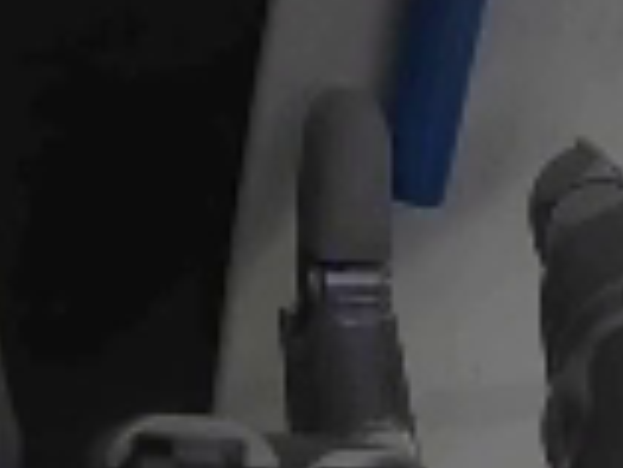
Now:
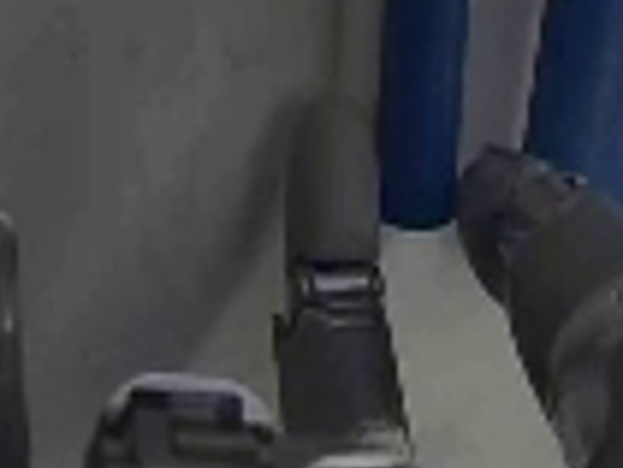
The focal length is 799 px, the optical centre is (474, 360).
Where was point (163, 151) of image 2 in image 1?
[587, 112]
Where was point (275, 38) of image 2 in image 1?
out of view
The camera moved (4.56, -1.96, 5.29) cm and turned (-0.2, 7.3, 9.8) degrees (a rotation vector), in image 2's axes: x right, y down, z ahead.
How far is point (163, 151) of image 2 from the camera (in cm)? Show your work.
Same point in image 1: (587, 112)
Lens distortion: too large to triangulate
Depth ≈ 12.3 cm
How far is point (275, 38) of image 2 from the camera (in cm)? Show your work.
Same point in image 1: out of view, so can't triangulate
Depth ≈ 13.1 cm
